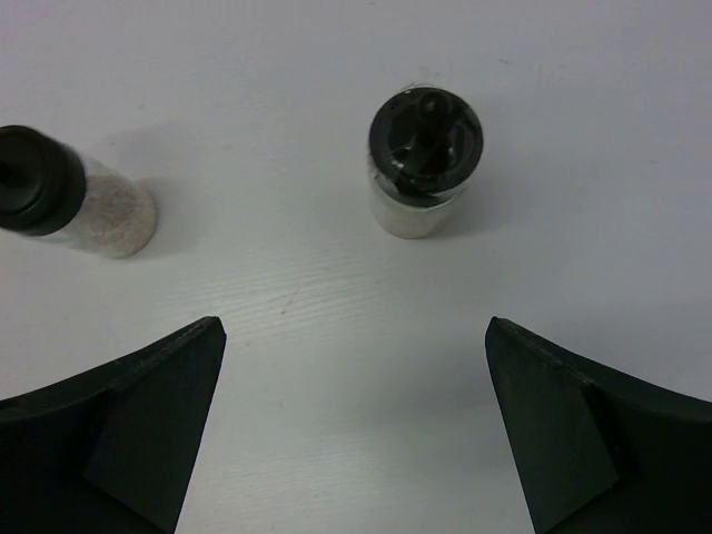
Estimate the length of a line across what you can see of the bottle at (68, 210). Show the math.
Real size ≈ 5.8 cm
Edge pixels: (60, 242), (84, 155)
Apparent size = √((84 − 60)² + (242 − 155)²) = 90 px
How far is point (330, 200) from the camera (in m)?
0.34
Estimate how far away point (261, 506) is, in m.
0.31
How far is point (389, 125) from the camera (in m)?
0.23
